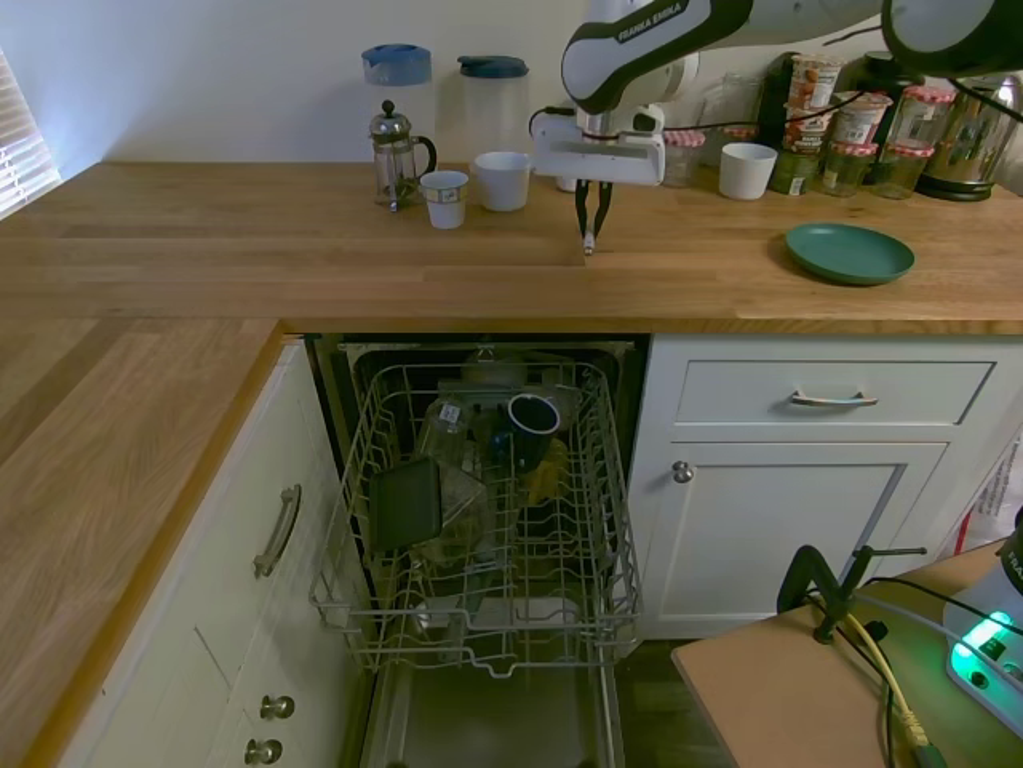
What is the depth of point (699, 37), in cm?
62.6
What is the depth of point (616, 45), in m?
0.696
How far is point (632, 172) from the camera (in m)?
0.934
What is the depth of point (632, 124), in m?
0.878
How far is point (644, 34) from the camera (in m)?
0.665
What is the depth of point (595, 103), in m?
0.748
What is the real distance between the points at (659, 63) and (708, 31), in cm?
6.4
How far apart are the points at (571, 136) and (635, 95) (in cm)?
17.4
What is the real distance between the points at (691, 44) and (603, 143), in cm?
28.8
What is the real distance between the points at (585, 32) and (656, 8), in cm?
10.0
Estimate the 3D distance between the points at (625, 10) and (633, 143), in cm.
17.2
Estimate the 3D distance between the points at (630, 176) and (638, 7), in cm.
22.4
